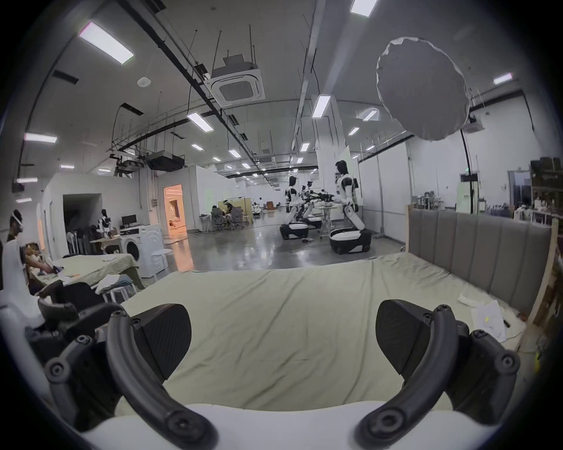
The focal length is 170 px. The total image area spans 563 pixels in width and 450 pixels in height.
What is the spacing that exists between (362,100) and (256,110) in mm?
4805

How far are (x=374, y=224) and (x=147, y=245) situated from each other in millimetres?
4739

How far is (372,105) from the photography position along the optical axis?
19.322ft

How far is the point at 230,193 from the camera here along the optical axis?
8417 mm

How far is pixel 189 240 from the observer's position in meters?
5.525

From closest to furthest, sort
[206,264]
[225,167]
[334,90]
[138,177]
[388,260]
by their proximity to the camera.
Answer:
[388,260]
[206,264]
[334,90]
[138,177]
[225,167]

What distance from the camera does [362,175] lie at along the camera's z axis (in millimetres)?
3998

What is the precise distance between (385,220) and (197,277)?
3547mm

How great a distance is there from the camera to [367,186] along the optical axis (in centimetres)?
383.2

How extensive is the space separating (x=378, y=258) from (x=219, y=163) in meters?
9.068

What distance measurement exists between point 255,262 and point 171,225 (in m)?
6.861

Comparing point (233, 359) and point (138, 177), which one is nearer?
point (233, 359)

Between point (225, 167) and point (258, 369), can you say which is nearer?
point (258, 369)

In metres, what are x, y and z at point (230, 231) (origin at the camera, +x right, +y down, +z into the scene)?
(-2.184, 0.262, 6.873)

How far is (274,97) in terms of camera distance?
17.918 ft

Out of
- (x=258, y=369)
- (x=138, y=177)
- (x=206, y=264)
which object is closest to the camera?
(x=258, y=369)

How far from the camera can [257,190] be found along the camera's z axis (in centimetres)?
838.3

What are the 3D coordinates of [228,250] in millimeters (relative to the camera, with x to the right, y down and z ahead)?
(-1296, 621, 3955)

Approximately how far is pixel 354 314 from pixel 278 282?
0.506 meters

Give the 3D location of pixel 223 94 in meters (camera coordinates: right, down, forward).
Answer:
(-1.182, -2.640, 2.565)

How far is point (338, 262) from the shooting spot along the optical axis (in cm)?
242.2

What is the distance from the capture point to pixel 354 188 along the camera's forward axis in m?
2.583

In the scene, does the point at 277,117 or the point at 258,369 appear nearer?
the point at 258,369
